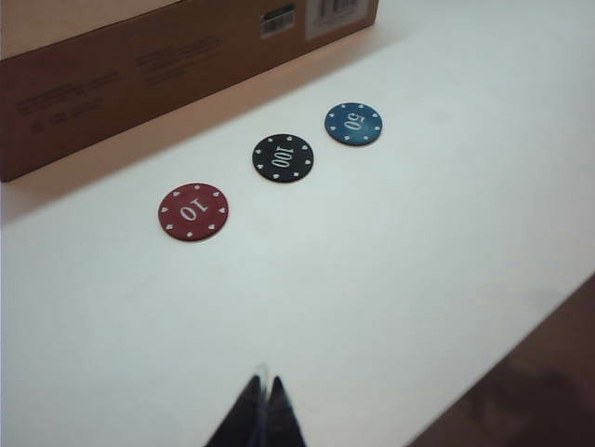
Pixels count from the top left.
In the eye-in-hand camera, how far vertically is the box @ column 140, row 75 from the gripper's approach line?
(a) up: 34 mm (b) down: 34 mm
a
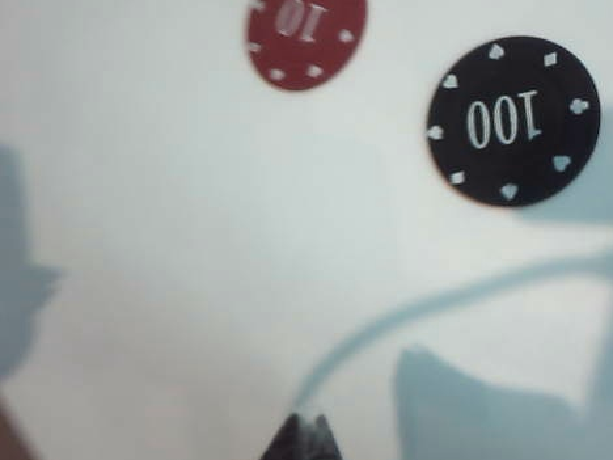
In the eye-in-hand camera, how far vertically is the black chip from the gripper's approach line?
(a) up: 24 mm (b) down: 24 mm
a
